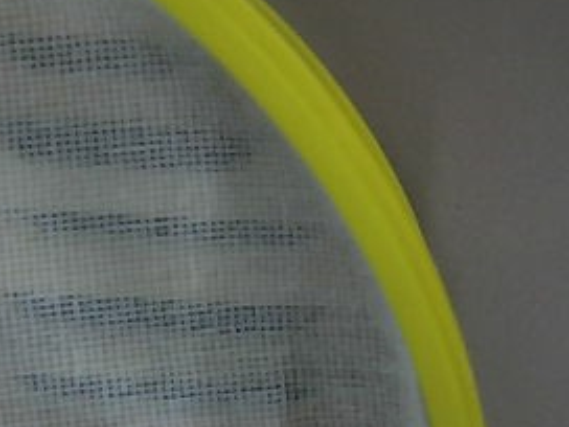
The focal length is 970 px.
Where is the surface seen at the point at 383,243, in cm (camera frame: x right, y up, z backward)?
(1.6, -0.5, -15.2)

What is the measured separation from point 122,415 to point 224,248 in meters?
0.04

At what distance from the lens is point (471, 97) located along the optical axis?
18.0 cm

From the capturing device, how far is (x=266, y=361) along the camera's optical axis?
186 mm

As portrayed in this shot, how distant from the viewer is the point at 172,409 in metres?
0.19

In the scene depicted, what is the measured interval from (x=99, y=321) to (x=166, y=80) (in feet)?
0.15

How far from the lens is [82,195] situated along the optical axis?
18.3 centimetres

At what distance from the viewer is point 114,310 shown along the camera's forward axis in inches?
7.30

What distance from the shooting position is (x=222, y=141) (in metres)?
0.18

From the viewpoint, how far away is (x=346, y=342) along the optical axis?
18.5 centimetres

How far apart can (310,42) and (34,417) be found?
0.291ft

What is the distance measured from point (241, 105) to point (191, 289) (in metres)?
0.04

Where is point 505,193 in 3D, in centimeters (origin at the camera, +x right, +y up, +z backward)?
(4.2, 0.4, -18.2)

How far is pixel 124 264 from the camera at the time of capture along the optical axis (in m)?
0.18

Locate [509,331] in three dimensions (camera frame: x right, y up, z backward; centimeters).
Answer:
(4.4, -2.3, -18.6)

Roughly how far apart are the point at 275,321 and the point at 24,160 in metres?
0.06

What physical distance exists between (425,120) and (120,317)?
68mm

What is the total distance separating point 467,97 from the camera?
180 mm
